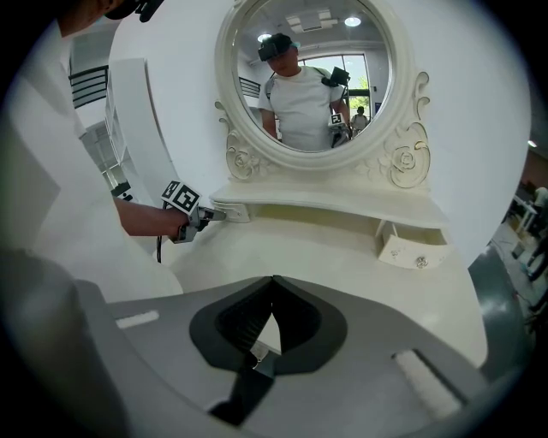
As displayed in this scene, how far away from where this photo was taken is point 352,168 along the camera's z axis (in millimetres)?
327

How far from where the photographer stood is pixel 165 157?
811 mm

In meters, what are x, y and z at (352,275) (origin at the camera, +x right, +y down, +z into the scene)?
(0.177, 0.135, 0.251)

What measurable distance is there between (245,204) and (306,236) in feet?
0.758

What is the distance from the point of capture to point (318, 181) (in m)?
0.391

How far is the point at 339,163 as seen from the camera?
32.9cm

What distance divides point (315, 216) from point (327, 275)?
0.718ft

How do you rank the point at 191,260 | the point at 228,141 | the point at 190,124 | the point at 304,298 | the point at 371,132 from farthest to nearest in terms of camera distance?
the point at 190,124, the point at 228,141, the point at 191,260, the point at 371,132, the point at 304,298

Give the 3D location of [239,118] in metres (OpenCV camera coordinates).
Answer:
(-0.114, -0.322, 0.358)

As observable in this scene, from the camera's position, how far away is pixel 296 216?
1.517 feet

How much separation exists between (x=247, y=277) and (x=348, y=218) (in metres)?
0.361

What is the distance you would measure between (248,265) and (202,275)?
140mm

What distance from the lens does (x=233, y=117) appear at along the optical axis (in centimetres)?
36.3

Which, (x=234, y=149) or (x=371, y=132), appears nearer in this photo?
(x=371, y=132)

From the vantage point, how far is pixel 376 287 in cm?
21.3

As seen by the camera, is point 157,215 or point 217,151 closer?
point 157,215

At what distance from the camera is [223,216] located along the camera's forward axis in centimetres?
42.4

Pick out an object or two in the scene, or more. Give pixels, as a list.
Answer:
- oval mirror (308, 77)
